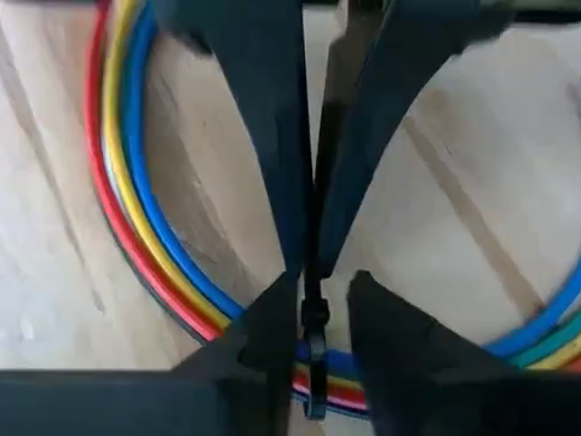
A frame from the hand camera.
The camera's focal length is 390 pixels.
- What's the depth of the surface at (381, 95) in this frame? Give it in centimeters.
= 9.3
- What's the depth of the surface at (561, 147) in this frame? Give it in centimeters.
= 16.5
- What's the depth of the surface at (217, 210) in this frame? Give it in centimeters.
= 13.5
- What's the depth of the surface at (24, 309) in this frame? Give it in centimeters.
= 11.5
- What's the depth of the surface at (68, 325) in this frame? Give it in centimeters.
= 11.5
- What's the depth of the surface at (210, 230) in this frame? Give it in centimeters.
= 13.2
